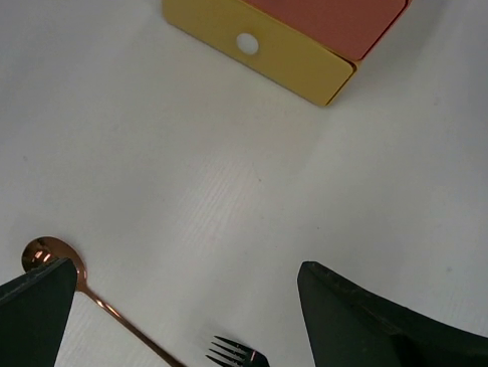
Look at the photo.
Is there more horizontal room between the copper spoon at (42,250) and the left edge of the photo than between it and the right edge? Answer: No
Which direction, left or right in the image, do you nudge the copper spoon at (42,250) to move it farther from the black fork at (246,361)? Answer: Left
